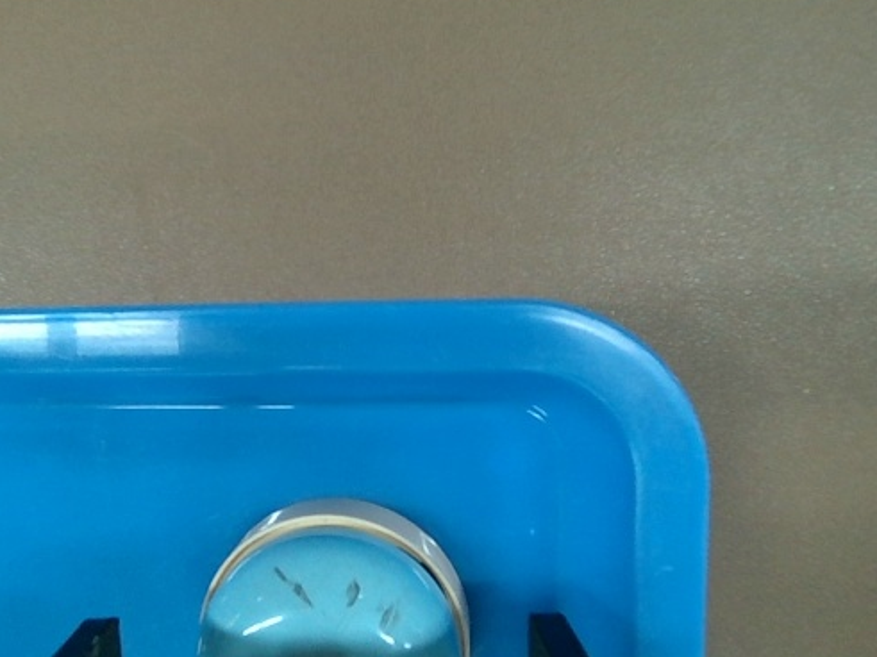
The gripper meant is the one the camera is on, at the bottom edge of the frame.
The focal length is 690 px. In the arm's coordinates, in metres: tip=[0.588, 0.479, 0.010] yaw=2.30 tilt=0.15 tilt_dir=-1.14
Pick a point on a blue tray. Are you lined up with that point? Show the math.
Blue tray: at (333, 347)
Going straight down, the gripper lands at: (325, 627)
Gap right in the picture ≈ 0.007 m
Gap up in the picture ≈ 0.068 m
Picture right, in the arm's axes = (cos(yaw), sin(yaw)) = (cos(2.30), sin(2.30)) = (-0.666, 0.746)
Picture up, in the arm's axes = (-sin(yaw), cos(yaw)) = (-0.746, -0.666)
Move = gap right * picture right + gap up * picture up = 0.007 * (-0.666, 0.746) + 0.068 * (-0.746, -0.666) = (-0.055, -0.040) m
Target = tip + move = (0.588, 0.479) + (-0.055, -0.040) = (0.533, 0.439) m
Distance to move = sqrt((-0.055)^2 + (-0.040)^2) = 0.068 m
Lined up (within 0.02 m)? 0.068 >= 0.02, so no
